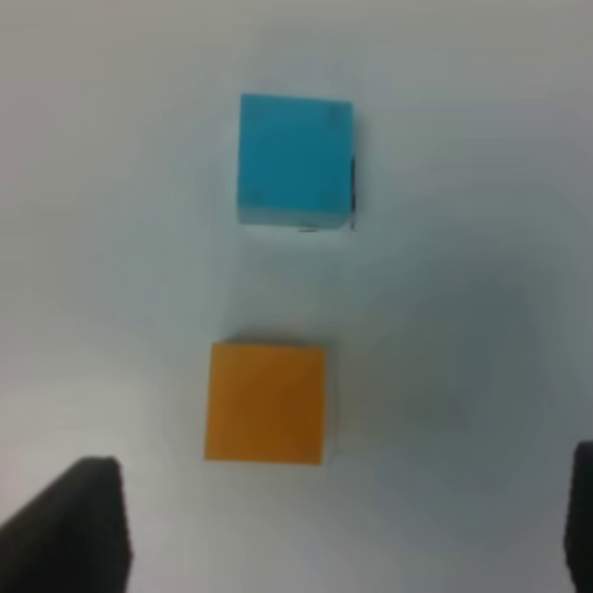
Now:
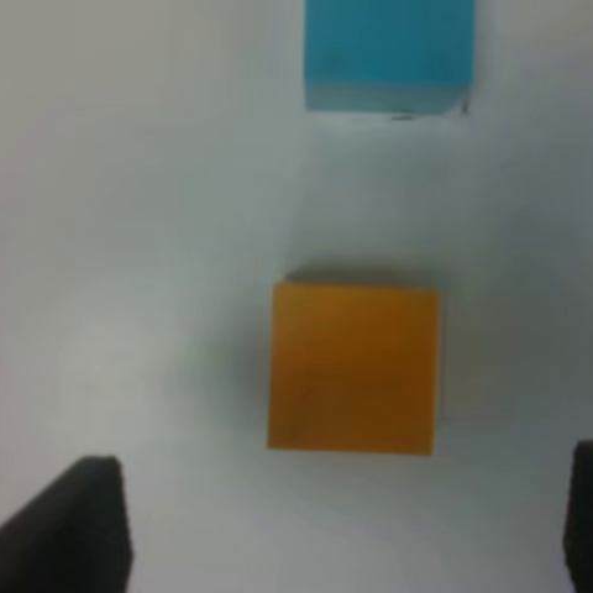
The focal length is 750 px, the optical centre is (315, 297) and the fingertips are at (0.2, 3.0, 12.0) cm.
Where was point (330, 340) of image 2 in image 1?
[251, 381]
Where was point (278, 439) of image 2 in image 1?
[212, 453]
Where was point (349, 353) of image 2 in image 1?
[264, 391]
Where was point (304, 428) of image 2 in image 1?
[231, 444]
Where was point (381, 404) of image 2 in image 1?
[285, 427]
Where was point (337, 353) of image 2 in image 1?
[256, 391]
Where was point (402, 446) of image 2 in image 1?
[300, 457]
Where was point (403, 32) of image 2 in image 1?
[305, 176]
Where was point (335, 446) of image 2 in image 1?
[252, 456]
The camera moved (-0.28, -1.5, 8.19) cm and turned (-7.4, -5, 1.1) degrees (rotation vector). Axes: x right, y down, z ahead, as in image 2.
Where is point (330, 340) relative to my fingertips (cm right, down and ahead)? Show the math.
Same point in image 1: (251, 381)
Lens distortion: small
Corrected for the turn = (251, 381) rotated by (7.4, 5, -1.1) degrees = (318, 284)
Parallax in y = 284 - 340 = -56 px
Pixels from centre = 284 - 297 = -13 px
Depth = (focal length * move down - pixels from centre * move ahead) / parallax = (750 * (-1.5) - (-13) * 8.19) / (-56) = (-1125 - (-106.47)) / (-56) = -1018.53 / (-56) = 18.2 cm
Right of the camera = (x - centre x) * depth / focal length = (330 - 315) * 18.2 / 750 = 0.4 cm
Down from the camera = (y - centre y) * depth / focal length = (340 - 297) * 18.2 / 750 = 1.0 cm
From the fingertips = (right, down, depth) - fingertips = (0.4, 1.0, 18.2) - (0.2, 3.0, 12.0) = (0.2, -2.0, 6.2) cm
Is that point where the fingertips would close? no
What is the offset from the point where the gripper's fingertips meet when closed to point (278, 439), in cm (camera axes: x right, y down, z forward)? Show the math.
Same point in image 1: (212, 453)
Lens distortion: small
Corrected for the turn = (212, 453) rotated by (7.4, 5, -1.1) degrees = (281, 354)
Parallax in y = 354 - 439 = -85 px
Pixels from centre = 354 - 297 = 57 px
Depth = (focal length * move down - pixels from centre * move ahead) / parallax = (750 * (-1.5) - 57 * 8.19) / (-85) = (-1125 - 466.83) / (-85) = -1591.83 / (-85) = 18.7 cm
Right of the camera = (x - centre x) * depth / focal length = (278 - 315) * 18.7 / 750 = -0.9 cm
Down from the camera = (y - centre y) * depth / focal length = (439 - 297) * 18.7 / 750 = 3.5 cm
From the fingertips = (right, down, depth) - fingertips = (-0.9, 3.5, 18.7) - (0.2, 3.0, 12.0) = (-1.1, 0.5, 6.7) cm
Is that point where the fingertips would close? no
